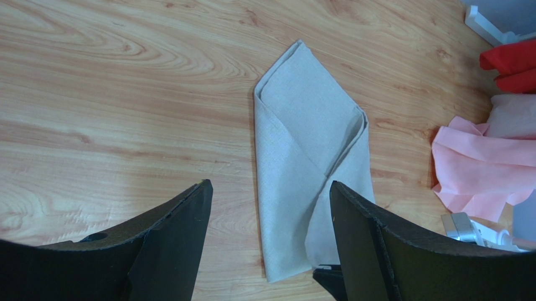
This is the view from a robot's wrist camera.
Teleop check — nudging the hand 0.5 m forward, would it still be short of the folded beige-tan cloth napkin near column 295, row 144? (yes/no)

no

The folded beige-tan cloth napkin right of the gripper? (yes/no)

yes

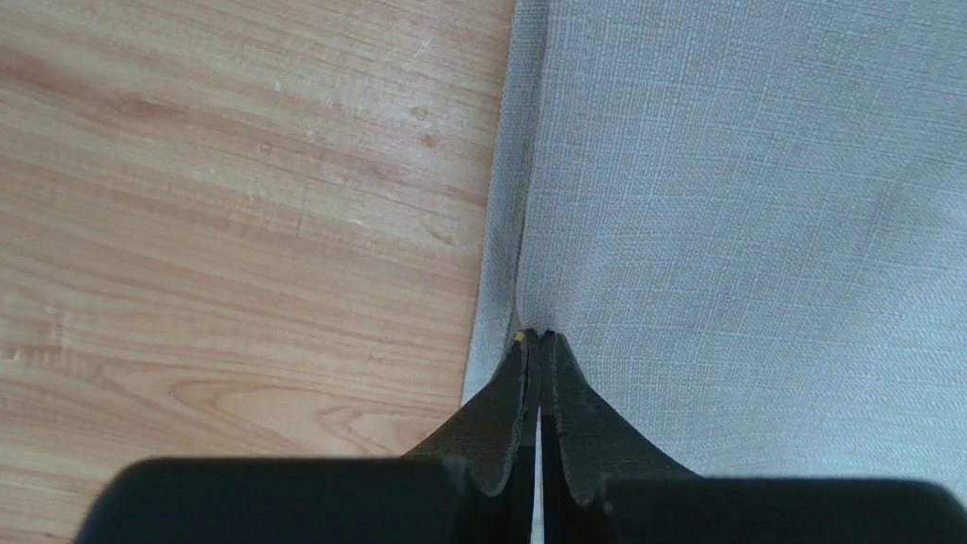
The cloth near column 809, row 179 right of the gripper? (yes/no)

yes

